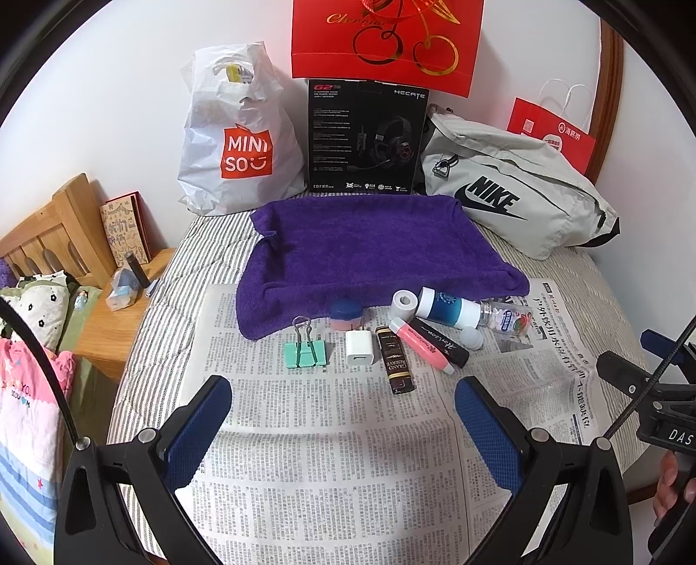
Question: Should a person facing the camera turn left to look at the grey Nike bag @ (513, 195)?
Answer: Yes

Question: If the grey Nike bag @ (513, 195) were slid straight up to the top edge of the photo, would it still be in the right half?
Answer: Yes

